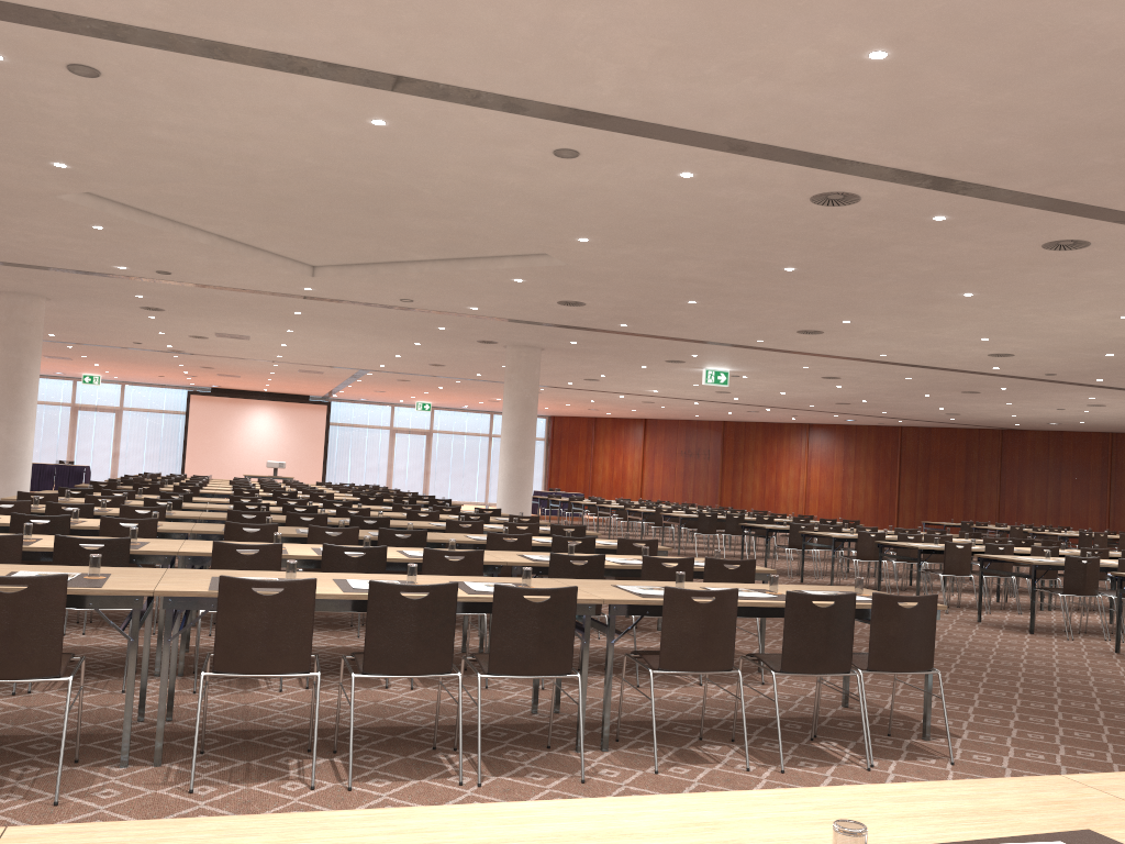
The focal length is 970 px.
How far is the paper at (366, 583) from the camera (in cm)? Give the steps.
Endpoints: (347, 580), (399, 583)
Real span ≈ 28.3 cm
Span in pixels = sqrt((399 - 347)^2 + (583 - 580)^2) = 52 px
Distance = focal length * real span / span in pixels = 970 * 28.3 / 52 = 527.9 cm
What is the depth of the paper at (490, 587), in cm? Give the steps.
Endpoints: (458, 584), (514, 586)
Real span ≈ 31.7 cm
Span in pixels = sqrt((514 - 458)^2 + (586 - 584)^2) = 56 px
Distance = focal length * real span / span in pixels = 970 * 31.7 / 56 = 549.1 cm
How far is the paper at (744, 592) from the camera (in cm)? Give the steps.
Endpoints: (703, 588), (776, 595)
Real span ≈ 45.5 cm
Span in pixels = sqrt((776 - 703)^2 + (595 - 588)^2) = 73 px
Distance = focal length * real span / span in pixels = 970 * 45.5 / 73 = 604.6 cm
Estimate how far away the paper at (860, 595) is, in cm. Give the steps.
Endpoints: (806, 590), (871, 598)
Real span ≈ 42.0 cm
Span in pixels = sqrt((871 - 806)^2 + (598 - 590)^2) = 65 px
Distance = focal length * real span / span in pixels = 970 * 42.0 / 65 = 626.8 cm
